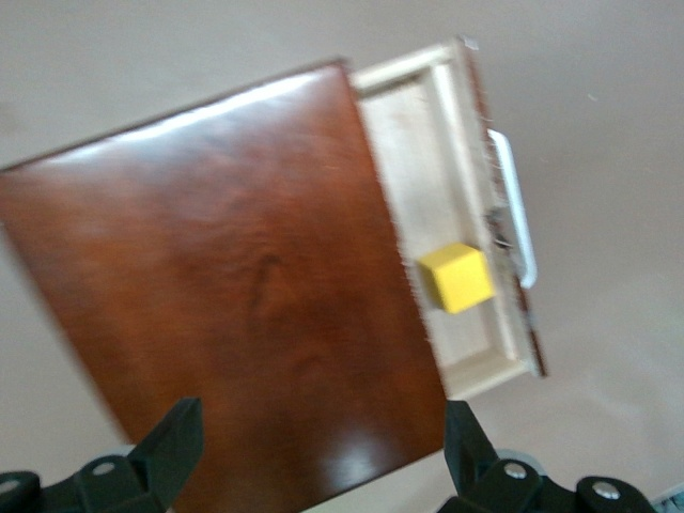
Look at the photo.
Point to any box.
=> <214, 299>
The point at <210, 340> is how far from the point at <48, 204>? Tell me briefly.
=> The distance is about 0.141 m.
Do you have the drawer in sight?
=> Yes.
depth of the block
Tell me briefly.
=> Roughly 0.397 m.
